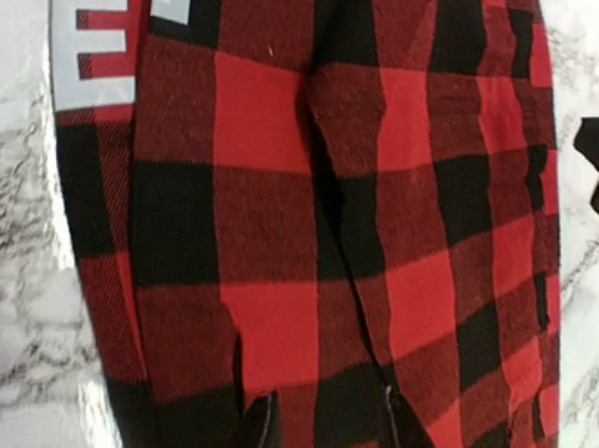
- In the camera image, with column numbers increasing rightward, does the white lettering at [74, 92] have a smaller or larger column number than the gripper?
- smaller
- In a left-right flipped copy of this image, is the white lettering to the left or right of the gripper?
- right
